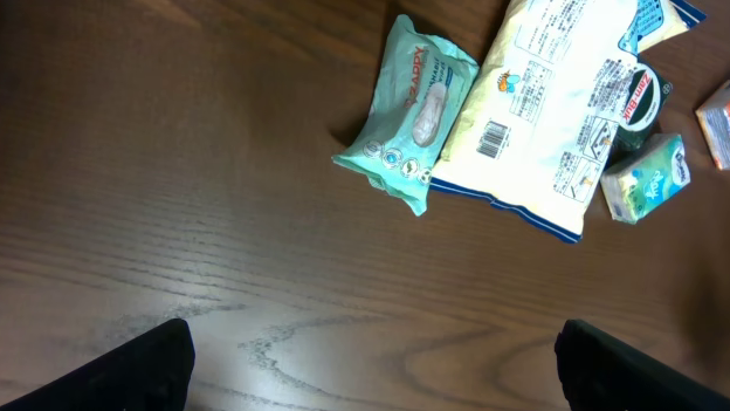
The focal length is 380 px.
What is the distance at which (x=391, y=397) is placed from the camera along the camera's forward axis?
318 mm

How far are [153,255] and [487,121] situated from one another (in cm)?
24.7

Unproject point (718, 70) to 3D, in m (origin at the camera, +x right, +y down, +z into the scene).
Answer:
(0.347, -0.132, 0.364)

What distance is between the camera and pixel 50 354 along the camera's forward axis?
0.247m

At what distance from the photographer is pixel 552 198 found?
0.274 meters

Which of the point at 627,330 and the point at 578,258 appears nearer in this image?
the point at 578,258

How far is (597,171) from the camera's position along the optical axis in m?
0.273

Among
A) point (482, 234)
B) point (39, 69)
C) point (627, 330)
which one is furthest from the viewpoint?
point (627, 330)

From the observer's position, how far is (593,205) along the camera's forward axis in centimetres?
34.7

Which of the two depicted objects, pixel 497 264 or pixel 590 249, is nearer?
pixel 497 264

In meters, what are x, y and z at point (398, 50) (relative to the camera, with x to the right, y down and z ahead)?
(0.022, -0.104, 0.254)

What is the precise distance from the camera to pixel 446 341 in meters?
0.325

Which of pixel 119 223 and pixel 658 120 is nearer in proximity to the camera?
pixel 119 223

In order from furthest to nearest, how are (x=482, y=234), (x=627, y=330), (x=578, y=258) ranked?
(x=627, y=330) > (x=578, y=258) > (x=482, y=234)

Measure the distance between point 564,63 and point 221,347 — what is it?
1.046 feet

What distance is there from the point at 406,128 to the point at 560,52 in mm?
126

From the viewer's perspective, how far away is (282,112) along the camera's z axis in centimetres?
26.6

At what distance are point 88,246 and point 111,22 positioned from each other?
0.141 m

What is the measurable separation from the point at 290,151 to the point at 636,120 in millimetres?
285

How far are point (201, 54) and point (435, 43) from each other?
0.514 feet

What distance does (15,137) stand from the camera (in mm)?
228

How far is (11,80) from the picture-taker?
0.224m

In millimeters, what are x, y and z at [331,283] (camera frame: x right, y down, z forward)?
(-25, 60, 291)
